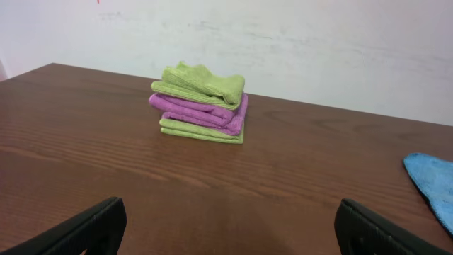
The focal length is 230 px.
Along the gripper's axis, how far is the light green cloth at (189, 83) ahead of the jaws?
About 311 mm
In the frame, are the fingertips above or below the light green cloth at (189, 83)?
Below
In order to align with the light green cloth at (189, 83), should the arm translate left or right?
Left
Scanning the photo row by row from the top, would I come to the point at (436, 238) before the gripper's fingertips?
No
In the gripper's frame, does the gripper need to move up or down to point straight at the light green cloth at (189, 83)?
Down
